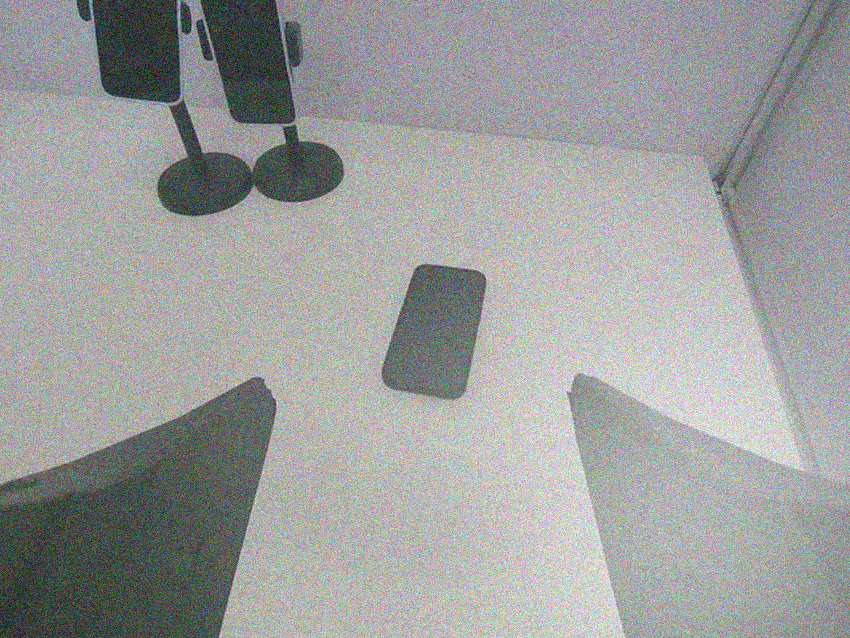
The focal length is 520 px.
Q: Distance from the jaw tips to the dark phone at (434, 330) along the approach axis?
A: about 8.8 inches
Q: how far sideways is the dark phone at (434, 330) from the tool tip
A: 0.4 inches right
